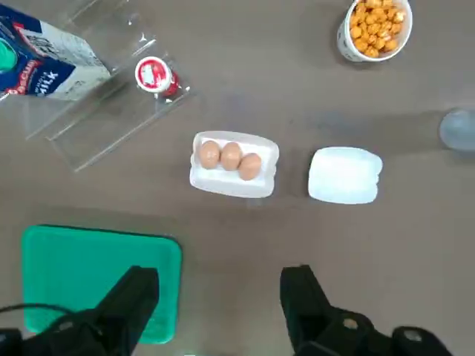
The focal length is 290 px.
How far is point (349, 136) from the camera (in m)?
0.60
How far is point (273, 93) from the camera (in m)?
0.58
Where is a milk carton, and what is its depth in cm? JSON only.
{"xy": [44, 59], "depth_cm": 33.2}
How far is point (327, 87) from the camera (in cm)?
57.8
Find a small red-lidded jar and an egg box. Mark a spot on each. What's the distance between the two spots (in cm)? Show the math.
Small red-lidded jar: pixel (154, 75), depth ≈ 45.3 cm
Egg box: pixel (234, 165), depth ≈ 57.3 cm
Difference across the image ≈ 18.5 cm
Depth difference = 57.3 - 45.3 = 12.0 cm
Distance = √(difference across the image² + depth difference²) = √(18.5² + 12.0²) = 22.1 cm
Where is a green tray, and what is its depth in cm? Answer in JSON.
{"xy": [89, 274], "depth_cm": 63.7}
